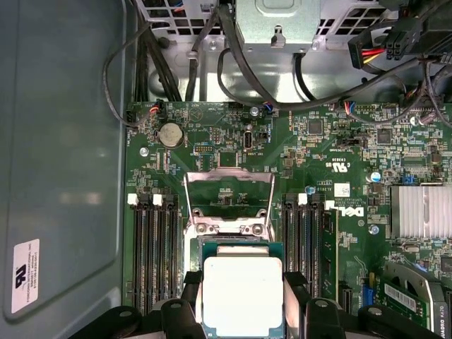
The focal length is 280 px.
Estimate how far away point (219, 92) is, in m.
0.256
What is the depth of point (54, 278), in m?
0.150
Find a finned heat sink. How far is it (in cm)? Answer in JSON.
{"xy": [420, 212], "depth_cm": 22.0}
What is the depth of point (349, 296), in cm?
22.2
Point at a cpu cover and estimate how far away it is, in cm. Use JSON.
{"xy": [229, 173], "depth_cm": 23.6}
